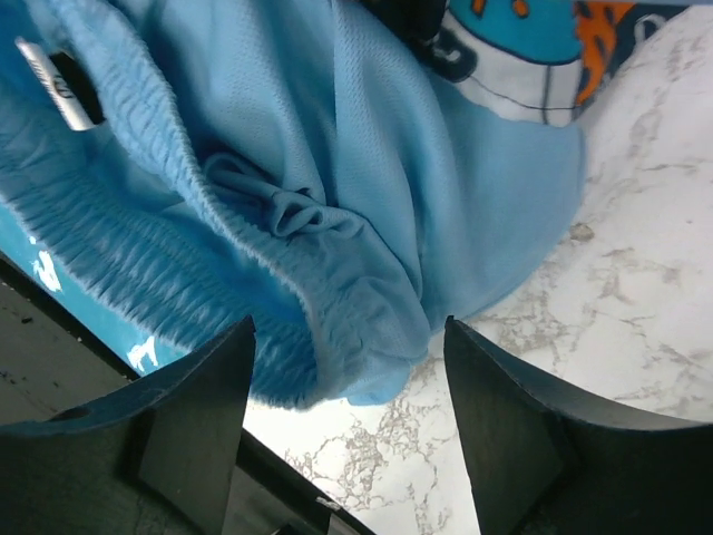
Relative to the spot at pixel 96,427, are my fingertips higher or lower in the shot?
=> Higher.
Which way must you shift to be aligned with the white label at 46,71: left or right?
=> Left.
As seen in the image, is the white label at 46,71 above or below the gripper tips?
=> Above.
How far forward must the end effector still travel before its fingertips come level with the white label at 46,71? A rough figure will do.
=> 0.07 metres.
